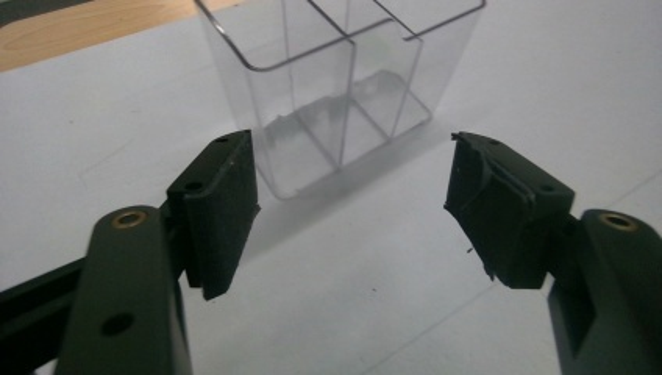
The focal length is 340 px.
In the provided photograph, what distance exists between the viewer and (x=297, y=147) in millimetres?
174

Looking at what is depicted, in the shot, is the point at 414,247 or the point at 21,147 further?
the point at 21,147

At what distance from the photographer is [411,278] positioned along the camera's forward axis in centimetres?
18.4

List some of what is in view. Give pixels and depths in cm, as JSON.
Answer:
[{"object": "box wall", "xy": [350, 202], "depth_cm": 20.5}]

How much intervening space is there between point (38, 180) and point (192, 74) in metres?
0.120

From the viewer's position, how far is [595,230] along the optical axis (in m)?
0.070

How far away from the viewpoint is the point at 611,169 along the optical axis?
22.3cm

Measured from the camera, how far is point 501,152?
0.313 ft

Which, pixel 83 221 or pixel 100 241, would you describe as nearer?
pixel 100 241

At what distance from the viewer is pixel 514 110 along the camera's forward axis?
0.808 feet

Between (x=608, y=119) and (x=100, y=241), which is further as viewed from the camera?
(x=608, y=119)

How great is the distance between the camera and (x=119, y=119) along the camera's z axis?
0.230 metres

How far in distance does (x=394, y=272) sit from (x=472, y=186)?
0.098 meters

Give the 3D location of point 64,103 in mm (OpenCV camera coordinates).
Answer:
(-186, -59, 235)

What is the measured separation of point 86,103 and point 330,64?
0.198 metres

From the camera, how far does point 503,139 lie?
9.17 inches

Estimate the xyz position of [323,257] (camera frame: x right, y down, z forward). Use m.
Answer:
(-0.004, 0.038, 0.188)

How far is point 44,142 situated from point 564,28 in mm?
414
